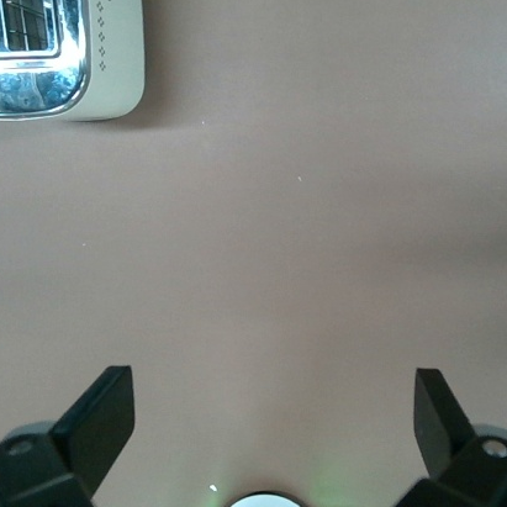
1. Along the line the hand is pointing, how far ahead of the fingertips does the toaster lie? Answer in cm. A rough figure will do.
28 cm
2. In the wrist camera image, does the gripper need to move up or down to point straight at the toaster?
Up
3. Quick one: lateral offset from the jaws to the toaster? Answer in cm. A rough figure will do.
24 cm left
